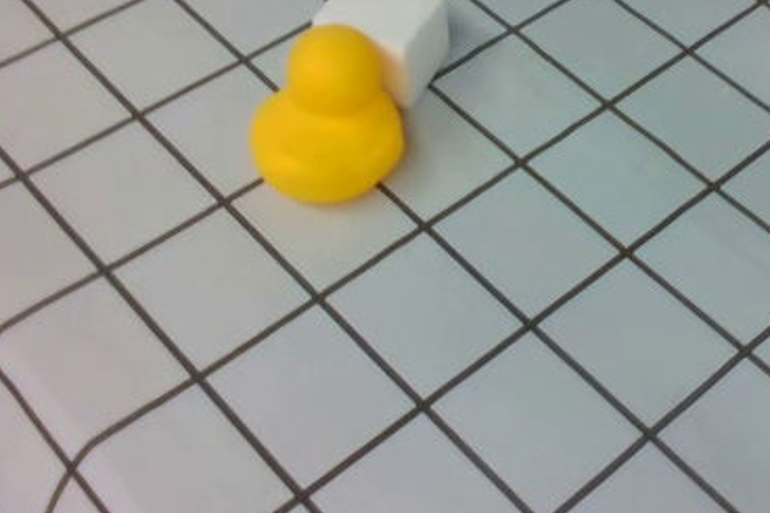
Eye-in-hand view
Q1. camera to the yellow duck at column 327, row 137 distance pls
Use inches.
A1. It's 15.1 in away.

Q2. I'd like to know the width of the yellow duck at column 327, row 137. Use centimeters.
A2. Looks like 4.2 cm.

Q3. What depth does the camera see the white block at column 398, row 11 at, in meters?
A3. Its depth is about 0.414 m.

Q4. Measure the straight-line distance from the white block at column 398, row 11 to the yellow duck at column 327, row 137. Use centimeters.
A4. About 5.5 cm apart.

